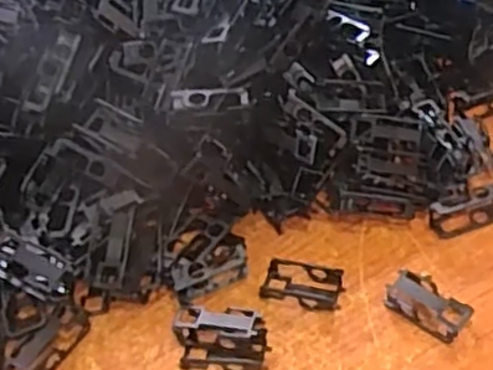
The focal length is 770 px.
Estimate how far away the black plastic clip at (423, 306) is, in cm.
36.4
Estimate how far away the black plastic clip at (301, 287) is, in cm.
37.9
